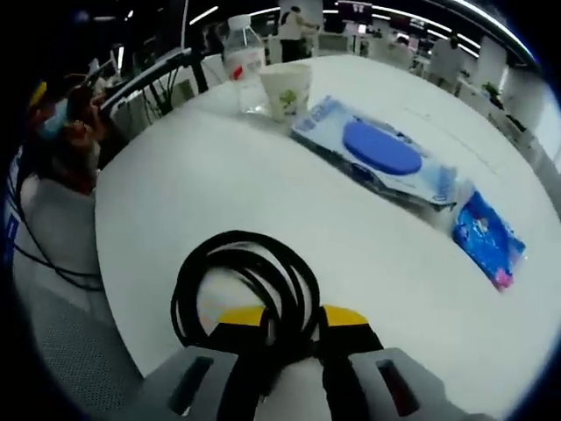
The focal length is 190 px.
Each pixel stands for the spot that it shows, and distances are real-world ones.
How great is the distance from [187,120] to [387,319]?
17.47 inches

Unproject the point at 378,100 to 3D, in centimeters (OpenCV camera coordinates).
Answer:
(18.7, -25.0, 29.8)

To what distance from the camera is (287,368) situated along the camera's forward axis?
0.333 feet

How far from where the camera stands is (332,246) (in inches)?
5.82

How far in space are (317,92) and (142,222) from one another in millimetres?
383

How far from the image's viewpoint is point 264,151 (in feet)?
0.710

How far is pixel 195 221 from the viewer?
0.171 metres

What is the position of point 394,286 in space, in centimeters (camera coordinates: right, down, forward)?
(8.5, 5.4, 12.6)

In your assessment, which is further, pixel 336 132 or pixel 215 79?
pixel 215 79

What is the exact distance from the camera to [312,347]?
0.355 feet

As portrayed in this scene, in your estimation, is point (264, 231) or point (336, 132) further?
point (336, 132)

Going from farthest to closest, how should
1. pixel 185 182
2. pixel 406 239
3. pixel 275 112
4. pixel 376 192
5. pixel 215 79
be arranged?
pixel 215 79
pixel 275 112
pixel 185 182
pixel 376 192
pixel 406 239

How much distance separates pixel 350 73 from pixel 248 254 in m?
0.590

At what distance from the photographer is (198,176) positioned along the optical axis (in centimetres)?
20.5

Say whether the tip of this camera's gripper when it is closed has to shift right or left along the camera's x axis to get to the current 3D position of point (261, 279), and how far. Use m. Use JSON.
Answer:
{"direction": "left", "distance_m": 0.032}

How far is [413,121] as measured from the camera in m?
0.256

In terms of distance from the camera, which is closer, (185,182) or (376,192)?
(376,192)

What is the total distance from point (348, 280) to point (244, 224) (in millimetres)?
100

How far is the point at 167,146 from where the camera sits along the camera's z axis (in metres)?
0.259

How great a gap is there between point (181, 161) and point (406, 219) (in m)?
0.289

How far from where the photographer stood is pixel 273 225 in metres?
0.162

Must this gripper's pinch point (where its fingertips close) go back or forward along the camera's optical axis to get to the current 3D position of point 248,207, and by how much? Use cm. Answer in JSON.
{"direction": "forward", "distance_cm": 4.6}

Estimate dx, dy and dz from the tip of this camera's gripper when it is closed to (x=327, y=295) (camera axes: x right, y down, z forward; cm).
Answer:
(1.7, 0.0, 0.1)

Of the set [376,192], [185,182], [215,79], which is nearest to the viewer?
[376,192]

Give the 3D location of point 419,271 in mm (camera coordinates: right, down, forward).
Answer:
(114, 45, 129)

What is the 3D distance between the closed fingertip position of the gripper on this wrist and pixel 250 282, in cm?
4.3

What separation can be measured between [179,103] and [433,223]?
6.480 feet
